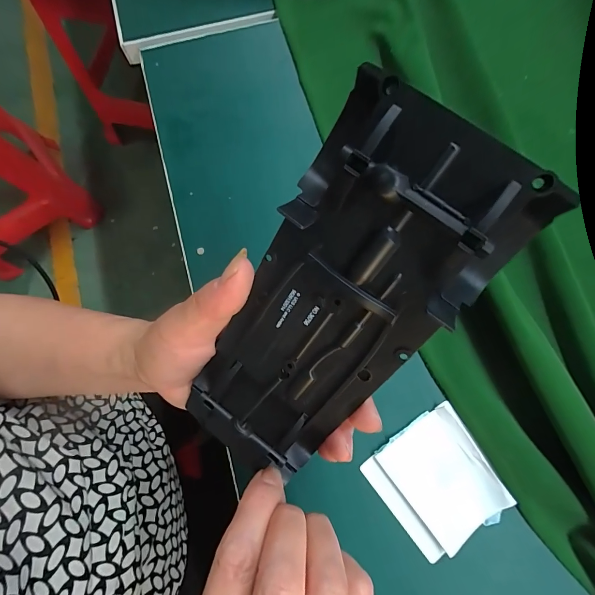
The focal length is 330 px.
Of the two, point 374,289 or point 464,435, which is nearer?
point 374,289

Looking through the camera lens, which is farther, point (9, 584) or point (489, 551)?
point (489, 551)

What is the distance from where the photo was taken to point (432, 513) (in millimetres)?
205

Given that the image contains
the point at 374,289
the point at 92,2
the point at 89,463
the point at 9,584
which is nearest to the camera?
the point at 374,289

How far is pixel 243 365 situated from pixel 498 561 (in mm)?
200

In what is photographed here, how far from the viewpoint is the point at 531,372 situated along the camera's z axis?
209mm

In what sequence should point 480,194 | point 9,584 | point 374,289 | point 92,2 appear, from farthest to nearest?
point 92,2 → point 9,584 → point 374,289 → point 480,194

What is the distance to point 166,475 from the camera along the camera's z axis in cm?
31.7

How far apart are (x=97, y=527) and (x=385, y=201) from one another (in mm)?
300

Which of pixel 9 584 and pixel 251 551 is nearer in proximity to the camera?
pixel 251 551

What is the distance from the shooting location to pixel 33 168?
0.871m

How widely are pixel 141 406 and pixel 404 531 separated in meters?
0.288

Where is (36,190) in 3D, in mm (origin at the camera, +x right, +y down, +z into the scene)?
(-698, -287, 881)

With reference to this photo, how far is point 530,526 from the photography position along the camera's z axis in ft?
0.667

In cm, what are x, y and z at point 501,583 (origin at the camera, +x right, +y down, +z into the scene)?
(12.3, 17.2, 19.8)

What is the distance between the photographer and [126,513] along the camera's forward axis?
0.257 metres

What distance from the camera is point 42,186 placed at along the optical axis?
2.910ft

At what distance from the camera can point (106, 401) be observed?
33.0 cm

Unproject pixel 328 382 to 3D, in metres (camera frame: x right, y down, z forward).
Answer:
(0.013, 0.037, 0.142)

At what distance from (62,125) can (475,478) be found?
5.150ft

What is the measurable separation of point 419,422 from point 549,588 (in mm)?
119

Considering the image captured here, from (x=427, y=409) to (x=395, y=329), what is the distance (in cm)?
13.1

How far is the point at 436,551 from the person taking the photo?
20.3 centimetres
